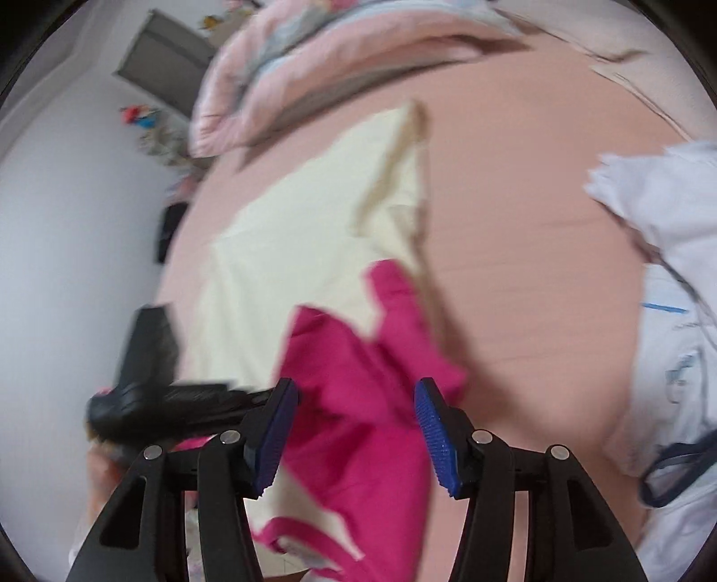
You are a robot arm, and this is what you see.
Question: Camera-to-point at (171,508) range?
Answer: approx. 0.047 metres

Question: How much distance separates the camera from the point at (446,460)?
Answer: approx. 0.073 metres

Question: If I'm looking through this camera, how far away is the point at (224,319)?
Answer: approx. 0.478 metres

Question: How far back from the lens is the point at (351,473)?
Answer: approx. 0.219 metres

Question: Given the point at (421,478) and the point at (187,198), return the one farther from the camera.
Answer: the point at (187,198)

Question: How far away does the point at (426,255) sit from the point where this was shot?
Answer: approx. 0.281 metres

